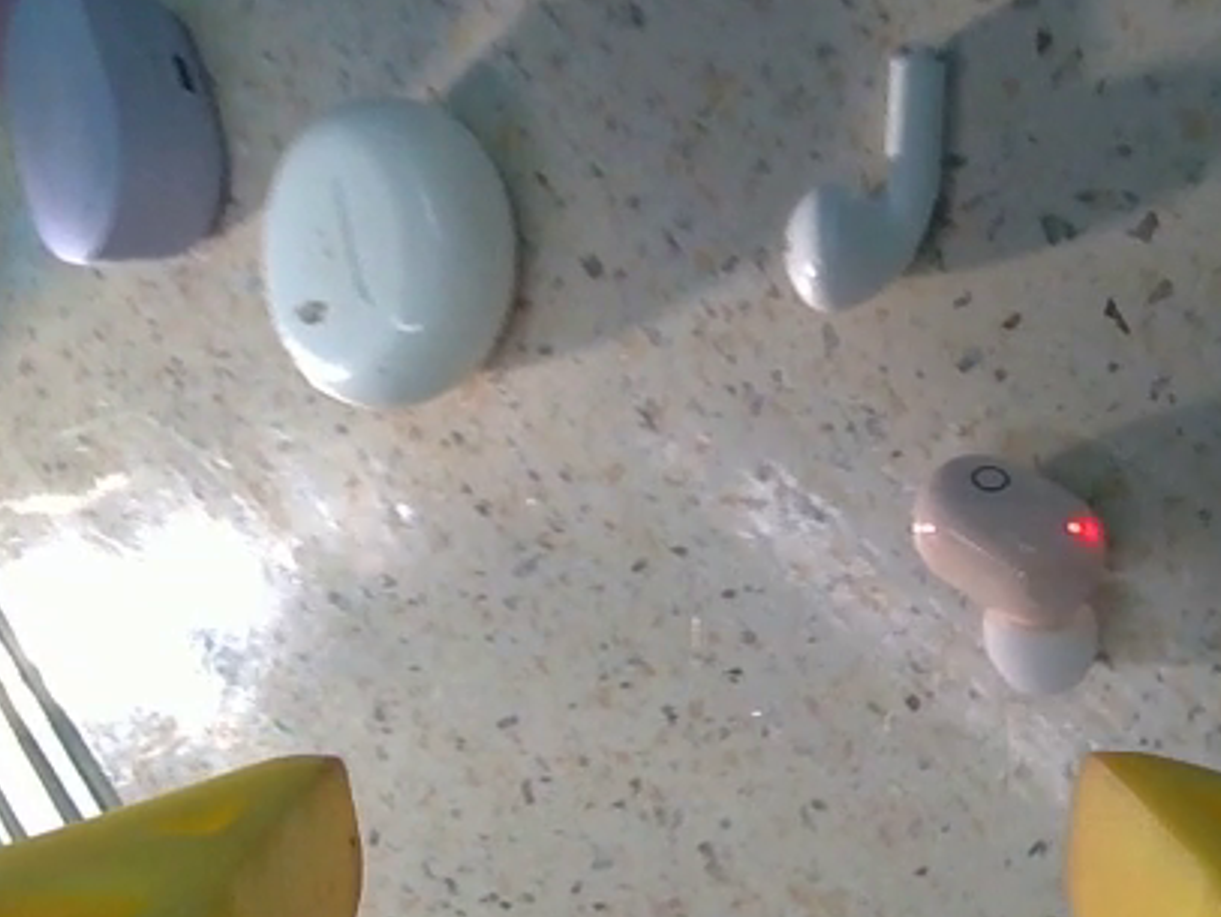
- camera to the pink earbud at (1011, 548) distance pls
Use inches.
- ~5 inches
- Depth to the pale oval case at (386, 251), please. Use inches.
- ~7 inches
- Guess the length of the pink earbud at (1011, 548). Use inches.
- ~1 inch
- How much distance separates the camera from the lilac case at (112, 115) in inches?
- ~8 inches
